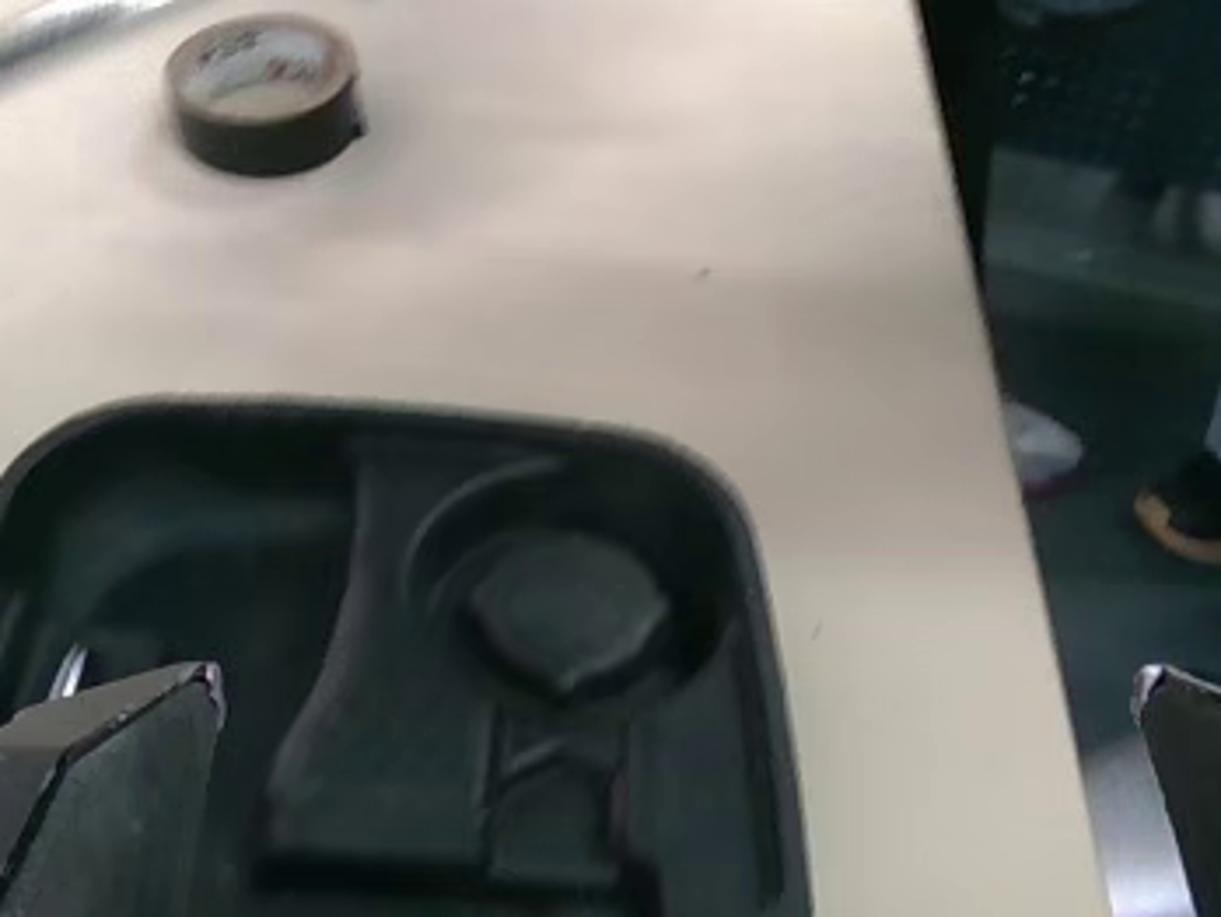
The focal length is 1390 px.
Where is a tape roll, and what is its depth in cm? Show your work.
Pixel: (267, 99)
Opposite edges: (170, 106), (354, 87)
Size in the image = √((354 − 170)² + (106 − 87)²) = 185 px
Real size ≈ 4.8 cm
Distance = focal length × real size ÷ size in the image = 1390 × 4.8 ÷ 185 = 36.1 cm
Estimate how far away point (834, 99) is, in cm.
39.9
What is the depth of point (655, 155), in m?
0.37
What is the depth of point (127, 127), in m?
0.36
